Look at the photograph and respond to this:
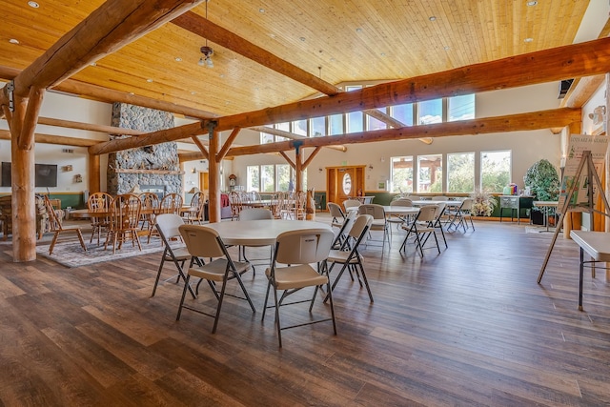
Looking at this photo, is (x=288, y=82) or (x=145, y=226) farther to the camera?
(x=288, y=82)

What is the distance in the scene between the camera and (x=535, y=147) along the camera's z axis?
9227mm

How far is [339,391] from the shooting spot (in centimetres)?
161

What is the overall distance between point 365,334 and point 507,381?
85 centimetres

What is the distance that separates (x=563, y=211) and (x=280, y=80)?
813 centimetres

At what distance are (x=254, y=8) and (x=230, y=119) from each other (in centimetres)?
208

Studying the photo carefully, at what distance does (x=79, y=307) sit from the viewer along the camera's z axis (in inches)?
108

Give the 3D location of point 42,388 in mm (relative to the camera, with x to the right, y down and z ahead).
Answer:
(-1366, 962, 1646)

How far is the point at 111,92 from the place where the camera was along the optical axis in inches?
215

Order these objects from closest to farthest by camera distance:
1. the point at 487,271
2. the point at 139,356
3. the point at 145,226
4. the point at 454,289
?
the point at 139,356 < the point at 454,289 < the point at 487,271 < the point at 145,226

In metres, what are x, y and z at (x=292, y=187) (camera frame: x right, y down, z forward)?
(-0.56, -0.71, 13.84)

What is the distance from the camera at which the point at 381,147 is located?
39.2 feet

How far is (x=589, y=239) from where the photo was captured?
2.38 metres

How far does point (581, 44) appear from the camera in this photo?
309cm

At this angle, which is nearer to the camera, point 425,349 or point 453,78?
point 425,349

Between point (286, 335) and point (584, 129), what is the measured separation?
22.6 feet

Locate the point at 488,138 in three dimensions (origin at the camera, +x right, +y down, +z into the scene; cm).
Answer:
(573, -203, 989)

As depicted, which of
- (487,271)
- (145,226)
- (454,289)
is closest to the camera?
(454,289)

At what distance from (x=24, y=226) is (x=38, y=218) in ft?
8.07

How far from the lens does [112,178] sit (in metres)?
9.93

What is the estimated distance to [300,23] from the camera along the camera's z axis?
6.50 meters

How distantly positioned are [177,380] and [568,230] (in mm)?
7347

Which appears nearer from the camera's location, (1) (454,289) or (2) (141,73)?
(1) (454,289)
